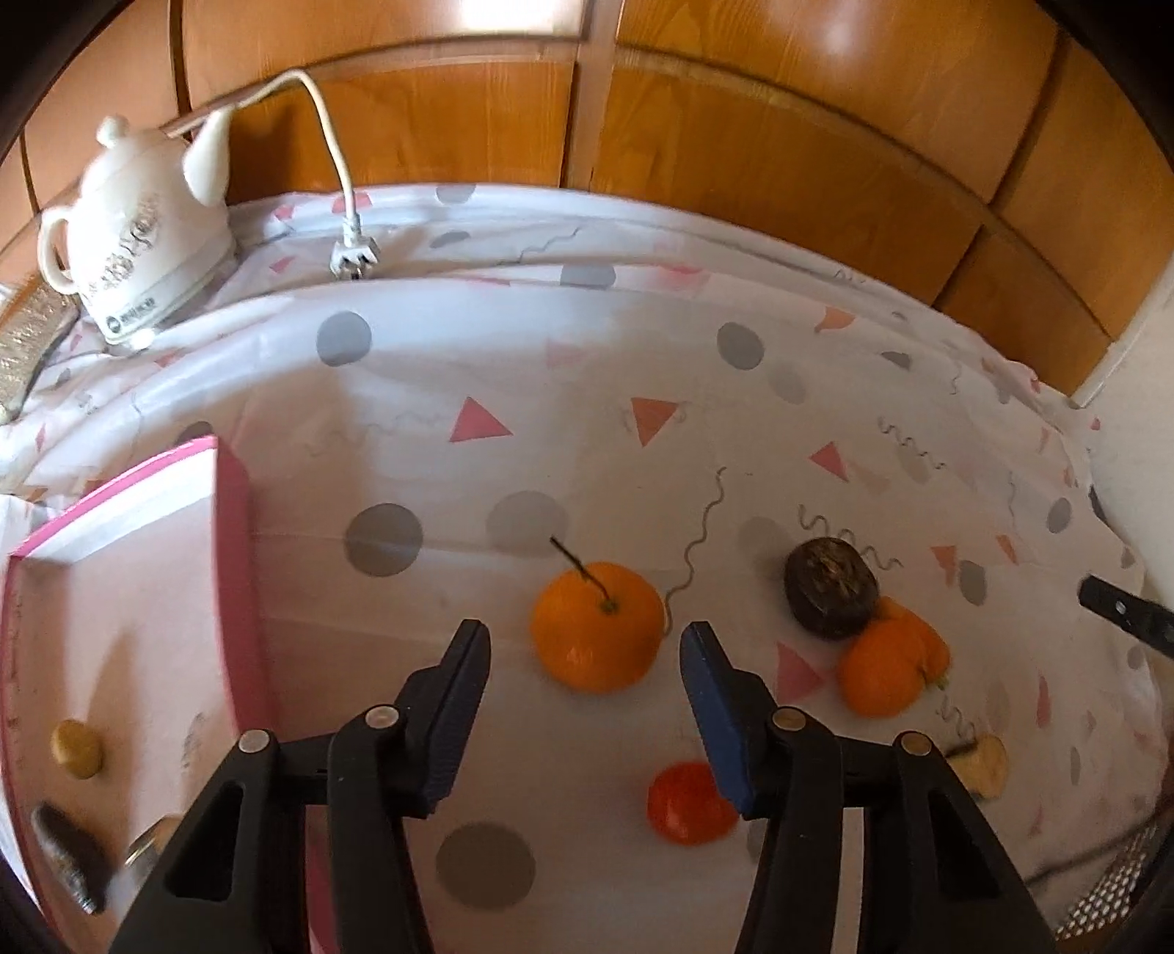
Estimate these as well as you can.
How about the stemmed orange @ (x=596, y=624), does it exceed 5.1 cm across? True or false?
False.
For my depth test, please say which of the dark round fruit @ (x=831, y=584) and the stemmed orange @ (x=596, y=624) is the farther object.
dark round fruit
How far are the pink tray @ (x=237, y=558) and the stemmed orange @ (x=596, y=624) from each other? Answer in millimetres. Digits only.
128
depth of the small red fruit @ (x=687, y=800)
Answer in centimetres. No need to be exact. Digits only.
11
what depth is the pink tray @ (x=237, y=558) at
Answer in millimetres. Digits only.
126
